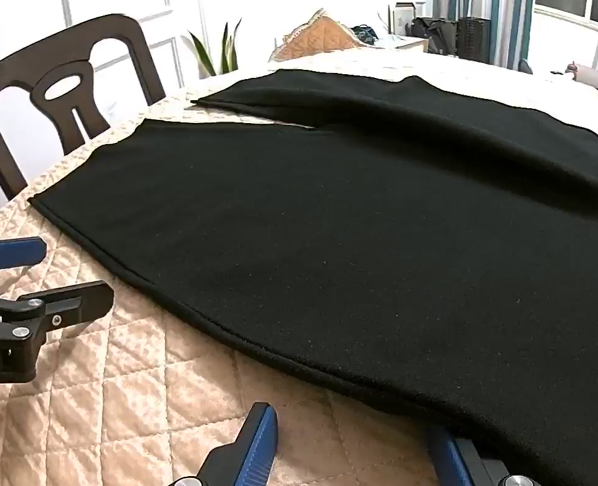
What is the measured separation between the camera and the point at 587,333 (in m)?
0.120

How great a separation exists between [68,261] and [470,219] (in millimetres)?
240

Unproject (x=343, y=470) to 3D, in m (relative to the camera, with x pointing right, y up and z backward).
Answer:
(0.012, -0.069, -0.101)

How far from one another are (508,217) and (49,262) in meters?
0.283

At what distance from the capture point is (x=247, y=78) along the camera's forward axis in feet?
1.593

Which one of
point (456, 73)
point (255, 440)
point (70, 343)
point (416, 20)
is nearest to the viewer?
point (255, 440)

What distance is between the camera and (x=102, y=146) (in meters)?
0.359

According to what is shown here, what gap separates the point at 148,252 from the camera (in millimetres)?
197

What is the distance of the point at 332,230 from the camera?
0.189 metres

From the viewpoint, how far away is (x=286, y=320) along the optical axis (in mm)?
146

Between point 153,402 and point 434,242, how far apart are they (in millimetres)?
142

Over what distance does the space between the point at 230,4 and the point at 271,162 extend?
71.81 inches

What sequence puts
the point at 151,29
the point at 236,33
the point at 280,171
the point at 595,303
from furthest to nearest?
the point at 236,33 > the point at 151,29 > the point at 280,171 > the point at 595,303

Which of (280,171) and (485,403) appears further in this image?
(280,171)

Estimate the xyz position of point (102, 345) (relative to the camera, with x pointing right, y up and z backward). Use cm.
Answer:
(-9.2, -4.2, -15.4)

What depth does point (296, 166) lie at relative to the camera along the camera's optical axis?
250 mm

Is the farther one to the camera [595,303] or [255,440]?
[595,303]

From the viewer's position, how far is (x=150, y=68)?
0.709 metres

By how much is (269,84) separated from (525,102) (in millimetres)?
297

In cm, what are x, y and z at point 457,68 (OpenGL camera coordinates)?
(22.2, 27.2, -49.5)

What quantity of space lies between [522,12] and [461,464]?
14.414ft

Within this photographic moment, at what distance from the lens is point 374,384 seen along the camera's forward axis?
0.372 ft

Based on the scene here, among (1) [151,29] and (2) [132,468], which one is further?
(1) [151,29]
